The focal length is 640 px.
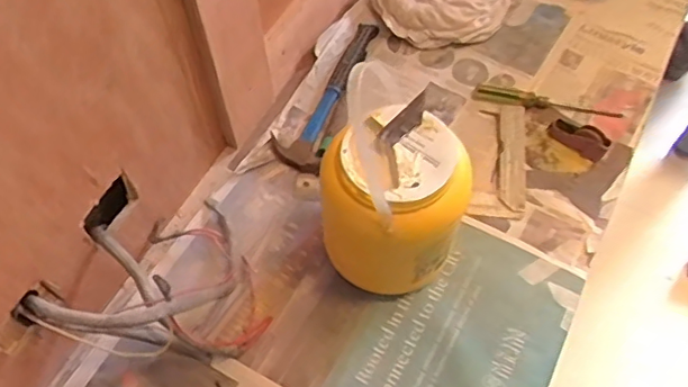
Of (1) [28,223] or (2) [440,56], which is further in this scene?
(2) [440,56]

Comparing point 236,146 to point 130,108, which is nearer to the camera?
point 130,108

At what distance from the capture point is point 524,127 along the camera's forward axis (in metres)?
0.839

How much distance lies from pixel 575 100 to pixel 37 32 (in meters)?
0.643

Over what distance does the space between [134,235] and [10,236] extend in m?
0.196

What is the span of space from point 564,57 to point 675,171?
0.674m

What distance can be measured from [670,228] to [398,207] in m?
0.989

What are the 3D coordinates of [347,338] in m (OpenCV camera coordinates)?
(0.005, 0.168, 0.739)

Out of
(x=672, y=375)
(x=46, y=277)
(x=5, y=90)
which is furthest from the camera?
(x=672, y=375)

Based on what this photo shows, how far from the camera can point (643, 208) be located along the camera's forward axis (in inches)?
54.10

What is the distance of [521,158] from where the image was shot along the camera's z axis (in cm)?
82.1

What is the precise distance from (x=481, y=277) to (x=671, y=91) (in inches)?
50.21

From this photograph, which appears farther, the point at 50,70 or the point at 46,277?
the point at 46,277

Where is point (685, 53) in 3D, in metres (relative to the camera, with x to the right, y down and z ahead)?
(0.687, -0.282, 1.281)

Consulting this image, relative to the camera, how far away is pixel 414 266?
0.673 meters

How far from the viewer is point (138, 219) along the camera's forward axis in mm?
772

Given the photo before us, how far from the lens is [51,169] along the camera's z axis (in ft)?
1.951

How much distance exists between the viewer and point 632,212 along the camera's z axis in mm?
1375

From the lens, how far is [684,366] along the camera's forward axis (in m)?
1.274

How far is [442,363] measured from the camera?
713mm

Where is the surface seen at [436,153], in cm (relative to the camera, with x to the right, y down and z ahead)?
(9.0, -3.9, 61.4)

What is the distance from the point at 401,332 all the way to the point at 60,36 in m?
0.468

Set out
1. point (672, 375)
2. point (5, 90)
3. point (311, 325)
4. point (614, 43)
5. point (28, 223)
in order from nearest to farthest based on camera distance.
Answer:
point (5, 90) < point (28, 223) < point (311, 325) < point (614, 43) < point (672, 375)
